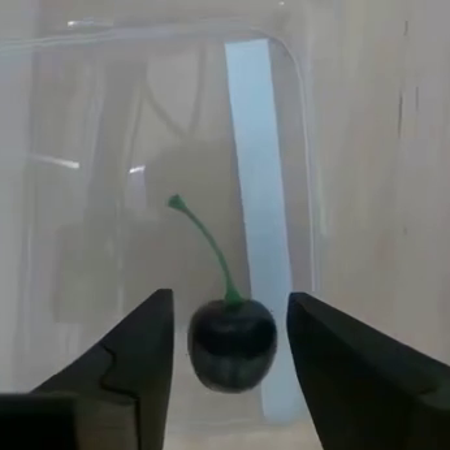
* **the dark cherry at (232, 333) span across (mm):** 23
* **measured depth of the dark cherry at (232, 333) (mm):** 105
